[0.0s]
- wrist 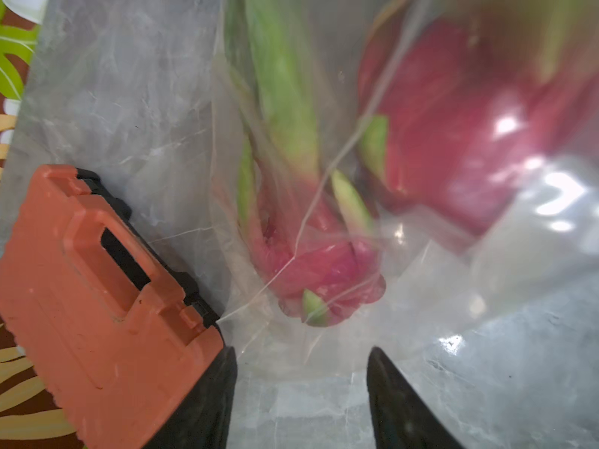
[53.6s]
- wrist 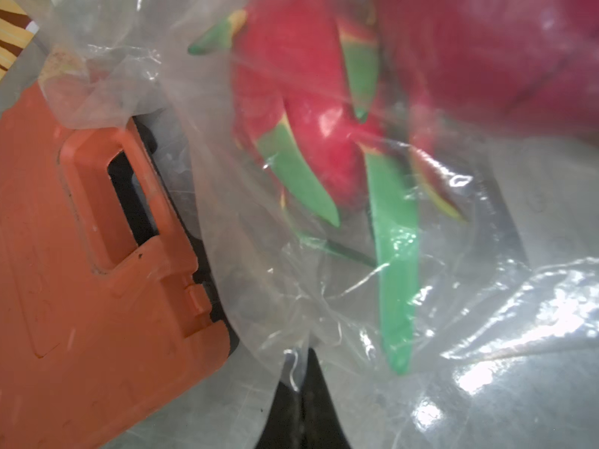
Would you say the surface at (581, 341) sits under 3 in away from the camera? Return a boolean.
False
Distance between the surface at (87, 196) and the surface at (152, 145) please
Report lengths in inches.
2.9 in
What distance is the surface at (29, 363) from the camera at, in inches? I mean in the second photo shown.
7.0 in
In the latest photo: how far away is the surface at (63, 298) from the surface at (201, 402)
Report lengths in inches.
4.9 in
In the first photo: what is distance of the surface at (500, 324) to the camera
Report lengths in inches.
7.5 in
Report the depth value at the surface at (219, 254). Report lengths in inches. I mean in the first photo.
10.4 in
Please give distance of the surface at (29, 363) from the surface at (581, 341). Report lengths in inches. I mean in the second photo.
13.9 in
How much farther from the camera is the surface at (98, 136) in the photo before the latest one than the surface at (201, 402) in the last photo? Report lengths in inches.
4.3 in
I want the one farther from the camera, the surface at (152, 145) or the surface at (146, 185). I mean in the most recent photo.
The surface at (152, 145)
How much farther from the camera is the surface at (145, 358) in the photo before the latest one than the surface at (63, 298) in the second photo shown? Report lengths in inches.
2.1 in
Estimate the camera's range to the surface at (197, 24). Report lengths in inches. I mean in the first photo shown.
10.1 in
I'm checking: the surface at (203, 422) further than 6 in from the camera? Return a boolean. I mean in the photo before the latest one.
False
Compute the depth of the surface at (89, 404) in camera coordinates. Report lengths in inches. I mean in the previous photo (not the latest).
10.1 in
